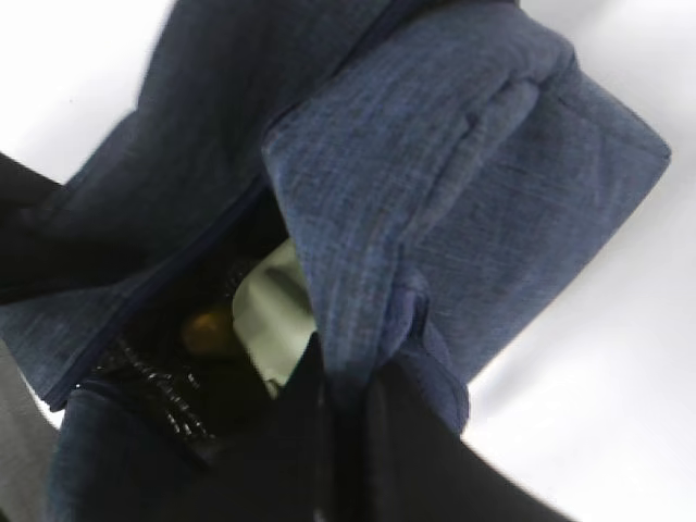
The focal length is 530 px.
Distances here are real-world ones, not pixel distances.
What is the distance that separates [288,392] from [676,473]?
25.1cm

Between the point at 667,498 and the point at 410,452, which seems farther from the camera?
the point at 667,498

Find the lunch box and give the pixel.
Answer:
[272,311]

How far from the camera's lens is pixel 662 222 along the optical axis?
265 mm

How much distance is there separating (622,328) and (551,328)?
33mm

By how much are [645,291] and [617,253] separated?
0.022 m

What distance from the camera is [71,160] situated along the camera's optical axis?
0.414 metres

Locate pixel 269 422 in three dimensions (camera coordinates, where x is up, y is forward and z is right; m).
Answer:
(-0.027, 0.081, -0.012)

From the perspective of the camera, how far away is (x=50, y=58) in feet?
1.425

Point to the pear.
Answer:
(203, 328)

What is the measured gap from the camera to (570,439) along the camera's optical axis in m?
0.273

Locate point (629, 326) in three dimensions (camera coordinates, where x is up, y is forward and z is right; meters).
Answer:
(-0.043, 0.268, 0.139)

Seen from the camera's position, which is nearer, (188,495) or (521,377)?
(188,495)

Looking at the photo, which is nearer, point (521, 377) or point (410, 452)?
point (410, 452)

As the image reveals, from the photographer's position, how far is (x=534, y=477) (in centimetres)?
27.7

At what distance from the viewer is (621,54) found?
28.4 cm

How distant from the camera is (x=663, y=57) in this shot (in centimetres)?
27.5

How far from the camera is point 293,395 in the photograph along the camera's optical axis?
0.287 feet

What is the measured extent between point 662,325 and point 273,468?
0.253 metres
